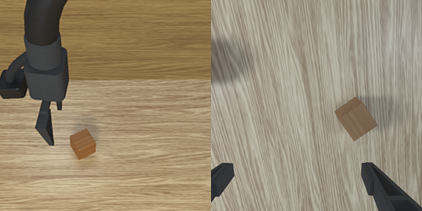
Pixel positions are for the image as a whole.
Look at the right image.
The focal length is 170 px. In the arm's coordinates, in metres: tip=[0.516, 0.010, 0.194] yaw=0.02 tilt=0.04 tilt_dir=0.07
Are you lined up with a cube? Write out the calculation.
Cube: at (355, 118)
Spot straight below the gripper: (307, 94)
Offset right in the picture ≈ 0.072 m
Offset up in the picture ≈ -0.027 m
Picture right, in the arm's axes = (cos(yaw), sin(yaw)) = (cos(0.02), sin(0.02)) = (1.000, 0.020)
Picture up, in the arm's axes = (-sin(yaw), cos(yaw)) = (-0.020, 1.000)
Move = offset right · picture right + offset up · picture up = 0.072 · (1.000, 0.020) + (-0.027) · (-0.020, 1.000) = (0.073, -0.026) m
New position = tip + move = (0.516, 0.010) + (0.073, -0.026) = (0.589, -0.016) m
Length of the move = √(0.073² + (-0.026)²) = 0.077 m
Lined up (within 0.02 m)? 0.077 ≥ 0.02, so no
